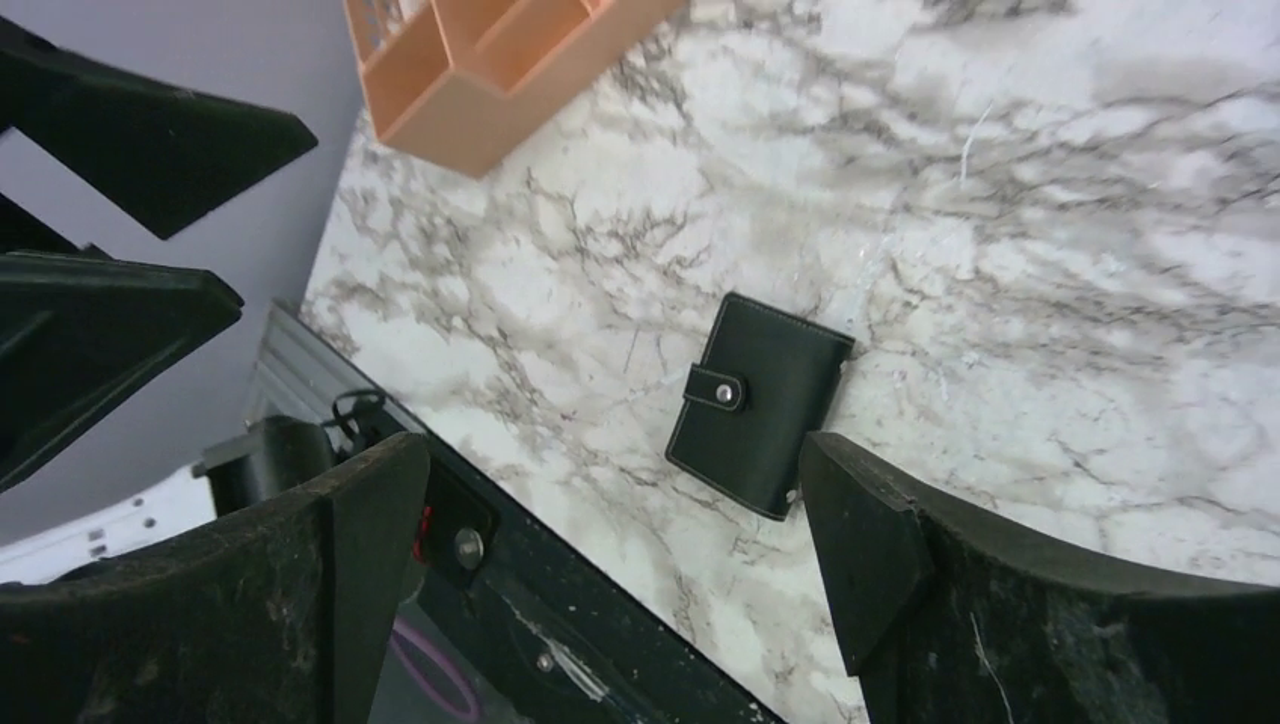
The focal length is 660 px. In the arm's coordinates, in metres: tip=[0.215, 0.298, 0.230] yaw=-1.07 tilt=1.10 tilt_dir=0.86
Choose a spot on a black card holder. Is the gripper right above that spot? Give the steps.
Black card holder: at (761, 383)
Going straight down, the gripper lands at: (878, 440)
Offset right in the image: about -0.055 m
Offset up in the image: about 0.031 m
Image right, in the arm's axes = (cos(yaw), sin(yaw)) = (cos(-1.07), sin(-1.07)) = (0.480, -0.877)
Image up, in the arm's axes = (-sin(yaw), cos(yaw)) = (0.877, 0.480)
Move = offset right * image right + offset up * image up = -0.055 * (0.480, -0.877) + 0.031 * (0.877, 0.480) = (0.001, 0.063) m
Goal = tip + move = (0.215, 0.298) + (0.001, 0.063) = (0.216, 0.361) m
Length of the move = sqrt(0.001^2 + 0.063^2) = 0.063 m
Lined up (within 0.02 m)? 0.063 >= 0.02, so no
